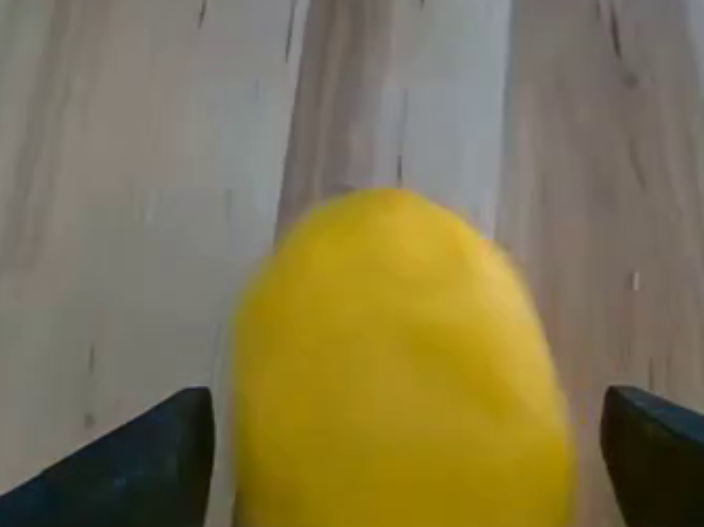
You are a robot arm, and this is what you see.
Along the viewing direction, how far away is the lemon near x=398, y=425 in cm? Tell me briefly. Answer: 9.9 centimeters or so.
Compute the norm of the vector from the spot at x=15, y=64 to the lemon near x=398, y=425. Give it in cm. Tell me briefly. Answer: Around 12.1 centimeters, point to point.
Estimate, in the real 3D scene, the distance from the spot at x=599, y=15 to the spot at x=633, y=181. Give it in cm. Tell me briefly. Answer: approx 3.9 centimeters
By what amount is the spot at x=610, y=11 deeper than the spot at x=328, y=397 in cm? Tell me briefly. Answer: 4.9 centimeters farther.
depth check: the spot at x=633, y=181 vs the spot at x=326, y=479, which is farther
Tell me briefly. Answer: The spot at x=633, y=181, by depth.
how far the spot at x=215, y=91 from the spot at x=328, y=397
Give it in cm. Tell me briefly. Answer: Roughly 8.0 centimeters.
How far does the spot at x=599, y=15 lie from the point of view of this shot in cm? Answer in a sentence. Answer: It's about 15.0 centimeters away.
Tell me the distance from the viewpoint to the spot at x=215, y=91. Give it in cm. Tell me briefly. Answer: Roughly 15.0 centimeters from the viewpoint.
